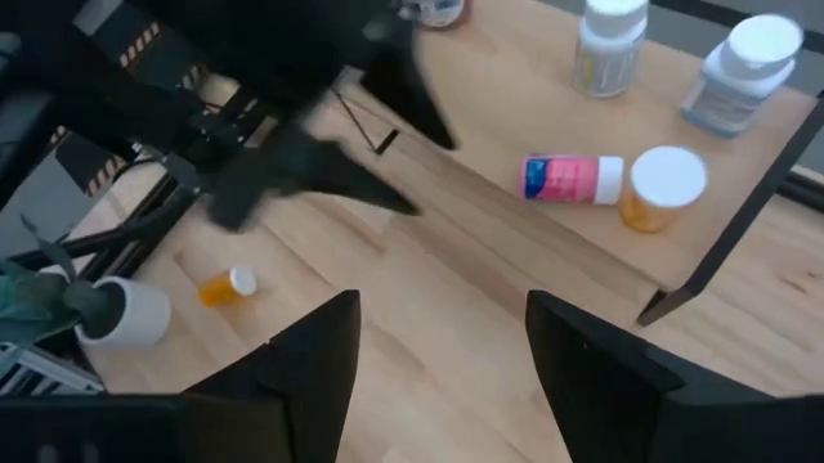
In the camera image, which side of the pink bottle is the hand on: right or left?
left

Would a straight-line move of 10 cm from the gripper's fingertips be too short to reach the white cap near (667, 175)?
yes

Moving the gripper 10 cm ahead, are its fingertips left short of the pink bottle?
yes

